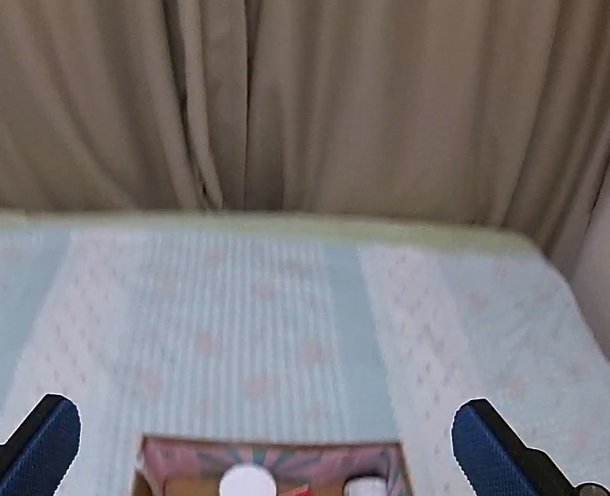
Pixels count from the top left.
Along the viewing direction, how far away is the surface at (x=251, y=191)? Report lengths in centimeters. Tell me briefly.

The surface at (x=251, y=191) has a depth from the camera of 102.3 cm.

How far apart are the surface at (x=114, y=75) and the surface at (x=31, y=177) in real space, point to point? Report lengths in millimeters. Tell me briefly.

A string stretched from the surface at (x=114, y=75) to the surface at (x=31, y=177) would measure 314 mm.

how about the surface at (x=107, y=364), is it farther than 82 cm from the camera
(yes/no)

No

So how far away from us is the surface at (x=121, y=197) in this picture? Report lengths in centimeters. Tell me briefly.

Looking through the camera, the surface at (x=121, y=197) is about 90.3 cm away.

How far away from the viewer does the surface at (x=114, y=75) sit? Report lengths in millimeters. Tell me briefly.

Looking through the camera, the surface at (x=114, y=75) is about 761 mm away.

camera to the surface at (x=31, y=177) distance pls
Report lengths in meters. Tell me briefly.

The camera is separated from the surface at (x=31, y=177) by 0.851 m.

